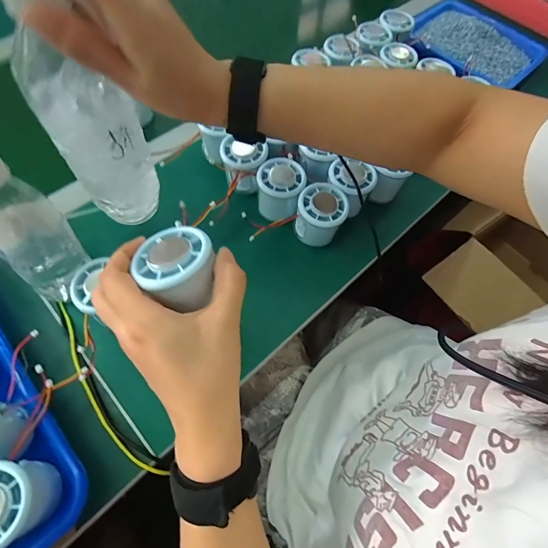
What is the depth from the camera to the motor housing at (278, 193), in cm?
40.9
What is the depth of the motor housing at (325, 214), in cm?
39.5
